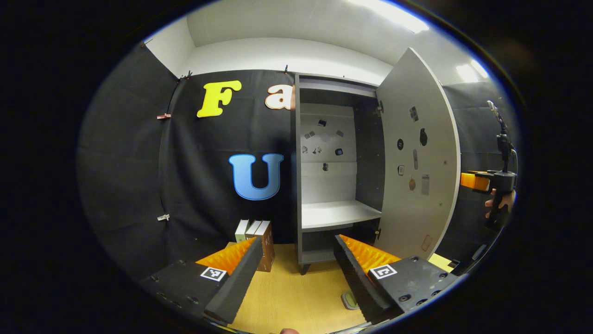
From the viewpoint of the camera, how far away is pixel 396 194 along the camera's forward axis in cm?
44.9

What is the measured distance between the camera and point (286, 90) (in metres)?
0.882

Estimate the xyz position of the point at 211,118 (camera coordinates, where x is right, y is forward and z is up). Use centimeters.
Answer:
(-52.0, 75.9, 36.1)

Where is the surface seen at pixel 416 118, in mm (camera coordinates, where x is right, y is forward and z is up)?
(386, 328, 183)

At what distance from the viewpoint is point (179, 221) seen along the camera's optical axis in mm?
672

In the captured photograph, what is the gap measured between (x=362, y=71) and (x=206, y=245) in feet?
6.834

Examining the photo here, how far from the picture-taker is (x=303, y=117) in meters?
0.769

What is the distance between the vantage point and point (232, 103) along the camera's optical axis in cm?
78.9

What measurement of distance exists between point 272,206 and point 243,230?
34.9cm

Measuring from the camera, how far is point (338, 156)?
805 mm

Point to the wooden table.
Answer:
(296,296)

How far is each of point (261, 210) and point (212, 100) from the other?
2.820 feet

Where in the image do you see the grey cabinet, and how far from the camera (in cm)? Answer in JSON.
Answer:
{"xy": [324, 185], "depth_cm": 80.1}

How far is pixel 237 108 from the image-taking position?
803 millimetres

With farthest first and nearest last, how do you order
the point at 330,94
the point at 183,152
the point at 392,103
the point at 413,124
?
the point at 183,152, the point at 330,94, the point at 392,103, the point at 413,124

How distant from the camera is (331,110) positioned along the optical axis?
786mm

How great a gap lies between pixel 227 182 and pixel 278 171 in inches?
12.46

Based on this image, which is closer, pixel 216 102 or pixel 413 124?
pixel 413 124

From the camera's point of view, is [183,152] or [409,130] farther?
[183,152]
